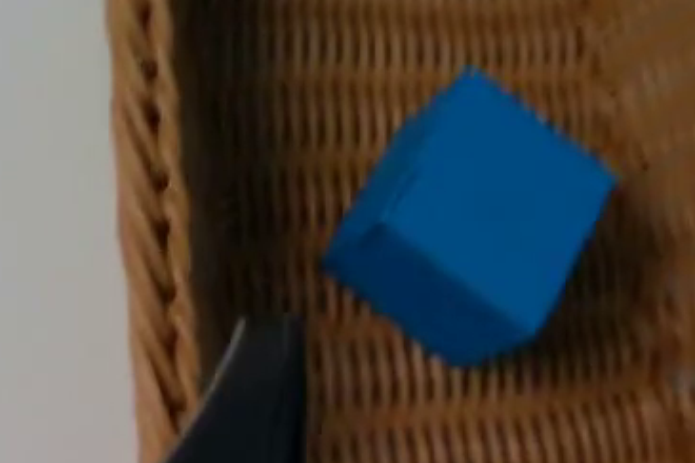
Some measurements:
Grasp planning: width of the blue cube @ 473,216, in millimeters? 63 mm.
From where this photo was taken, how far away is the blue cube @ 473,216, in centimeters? 29.9 cm.
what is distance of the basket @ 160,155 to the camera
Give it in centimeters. 28.1 cm.
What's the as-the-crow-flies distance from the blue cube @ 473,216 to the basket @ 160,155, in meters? 0.082 m.
